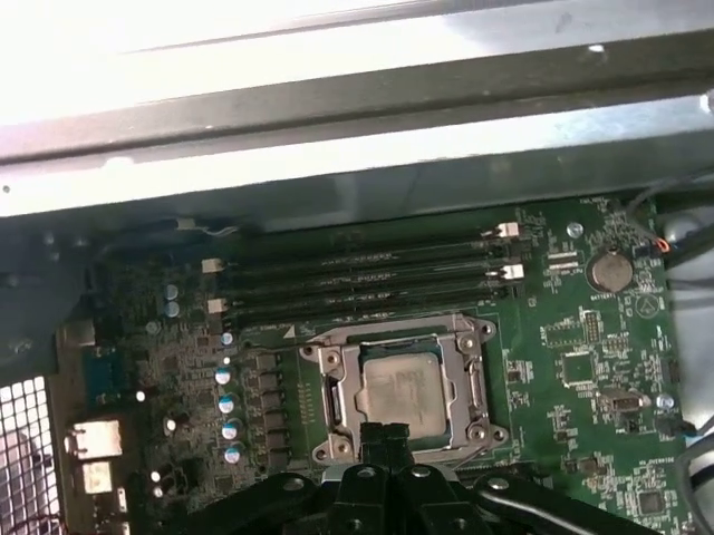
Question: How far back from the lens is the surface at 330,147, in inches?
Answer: About 3.3 in

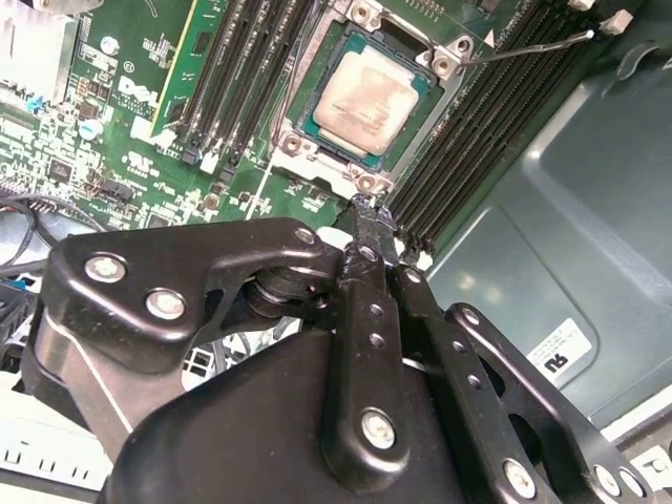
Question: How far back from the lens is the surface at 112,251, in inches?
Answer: About 2.9 in

